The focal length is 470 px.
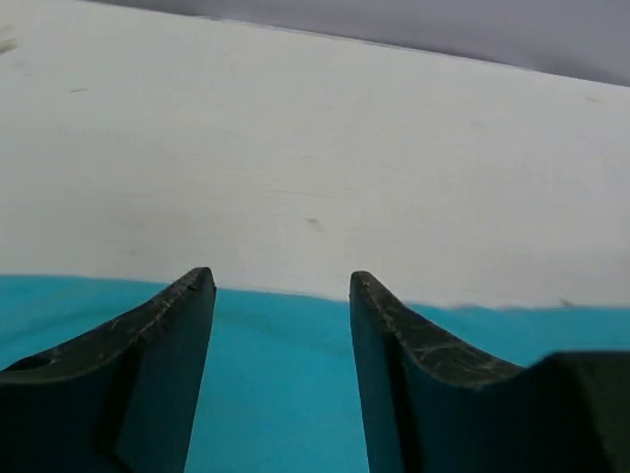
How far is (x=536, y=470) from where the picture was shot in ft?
0.131

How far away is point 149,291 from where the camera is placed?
29.3cm

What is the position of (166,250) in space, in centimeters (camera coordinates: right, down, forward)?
(-9.8, 0.9, 30.5)

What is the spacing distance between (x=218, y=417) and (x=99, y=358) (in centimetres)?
21.9

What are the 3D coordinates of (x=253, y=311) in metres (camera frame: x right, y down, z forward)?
(-0.040, 0.048, 0.302)

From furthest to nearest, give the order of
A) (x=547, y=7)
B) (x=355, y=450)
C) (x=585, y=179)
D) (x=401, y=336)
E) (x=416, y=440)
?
1. (x=585, y=179)
2. (x=547, y=7)
3. (x=355, y=450)
4. (x=401, y=336)
5. (x=416, y=440)

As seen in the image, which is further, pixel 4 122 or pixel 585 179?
pixel 585 179

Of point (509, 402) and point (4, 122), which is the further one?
point (4, 122)

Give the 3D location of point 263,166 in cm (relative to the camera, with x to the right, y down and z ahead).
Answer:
(-3.8, -5.1, 34.0)

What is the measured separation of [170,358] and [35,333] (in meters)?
0.221

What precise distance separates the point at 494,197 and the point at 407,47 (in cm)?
15.3

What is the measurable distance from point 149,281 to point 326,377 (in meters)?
0.129

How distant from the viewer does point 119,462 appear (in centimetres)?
7.3

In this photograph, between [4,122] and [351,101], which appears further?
[351,101]

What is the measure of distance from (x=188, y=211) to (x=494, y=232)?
0.759ft

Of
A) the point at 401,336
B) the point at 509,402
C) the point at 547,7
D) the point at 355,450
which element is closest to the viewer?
the point at 509,402

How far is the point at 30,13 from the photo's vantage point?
0.332m

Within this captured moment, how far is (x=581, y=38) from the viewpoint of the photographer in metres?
0.406

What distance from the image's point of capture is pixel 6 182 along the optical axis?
0.294m

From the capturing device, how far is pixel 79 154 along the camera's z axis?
1.021ft

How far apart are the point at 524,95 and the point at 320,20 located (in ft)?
0.630

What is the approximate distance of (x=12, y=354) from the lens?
0.869ft

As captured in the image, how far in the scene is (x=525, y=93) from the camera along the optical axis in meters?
0.420
